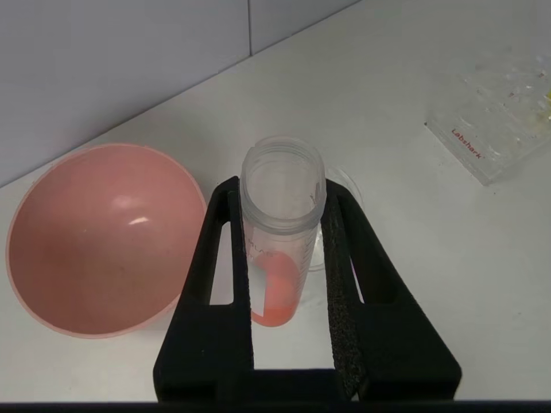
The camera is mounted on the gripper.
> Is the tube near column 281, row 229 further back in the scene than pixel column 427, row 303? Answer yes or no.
no
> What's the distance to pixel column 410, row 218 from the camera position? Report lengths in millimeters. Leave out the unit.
364
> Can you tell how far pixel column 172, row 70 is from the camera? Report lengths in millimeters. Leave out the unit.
369
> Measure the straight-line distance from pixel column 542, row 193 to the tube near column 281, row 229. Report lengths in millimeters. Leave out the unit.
368
